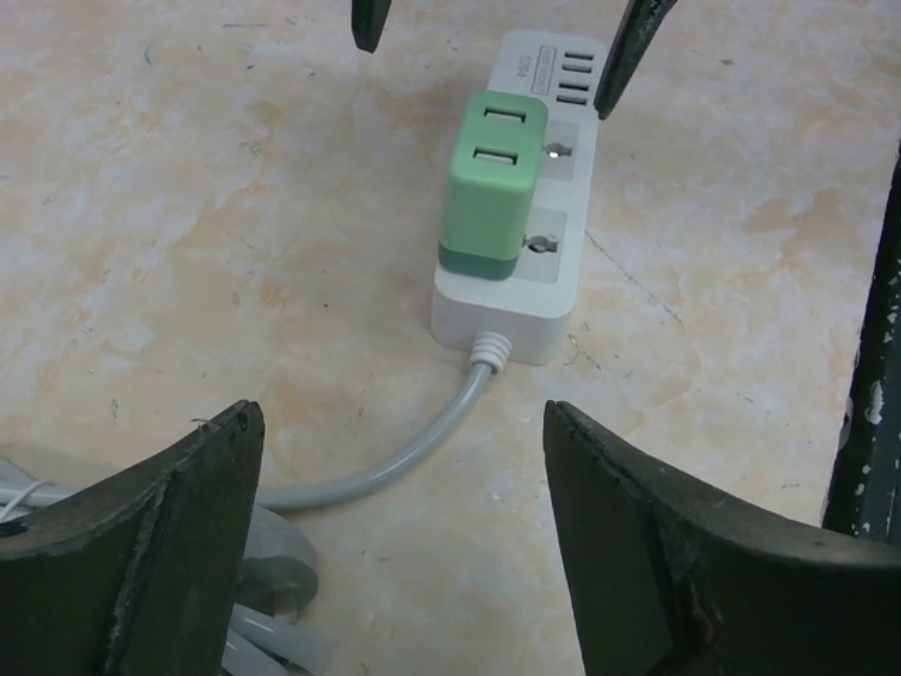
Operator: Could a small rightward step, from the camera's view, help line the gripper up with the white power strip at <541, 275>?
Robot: Yes.
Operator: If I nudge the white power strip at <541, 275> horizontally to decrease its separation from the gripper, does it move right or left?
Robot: Left.
